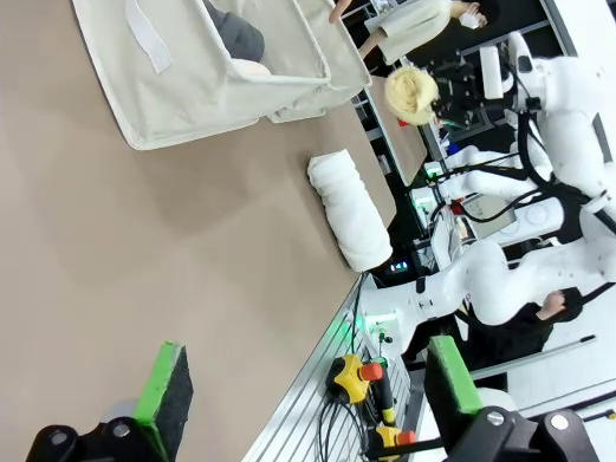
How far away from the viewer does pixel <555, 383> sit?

109.6 in.

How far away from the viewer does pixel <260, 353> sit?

18.1 in.

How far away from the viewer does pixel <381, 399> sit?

37.3 in.

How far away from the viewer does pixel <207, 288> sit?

16.5 in.

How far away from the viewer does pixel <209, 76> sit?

13.4 in.

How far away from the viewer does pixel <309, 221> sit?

26.6 in.

